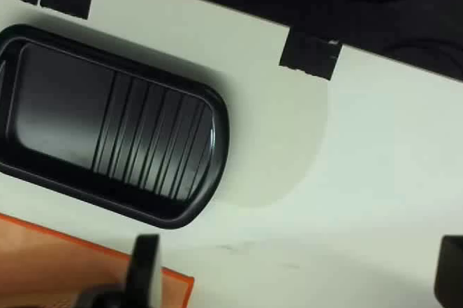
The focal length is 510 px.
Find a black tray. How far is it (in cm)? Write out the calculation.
Location: (101, 127)
Edge pixels: (75, 197), (123, 58)
Apparent size = √((123 − 75)² + (197 − 58)²) = 147 px
Real size ≈ 15.0 cm
Distance from the camera = focal length × real size / apparent size = 510 × 15.0 / 147 = 52.0 cm
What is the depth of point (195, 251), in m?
0.556
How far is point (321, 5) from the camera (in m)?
1.194
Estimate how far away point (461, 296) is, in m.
0.144
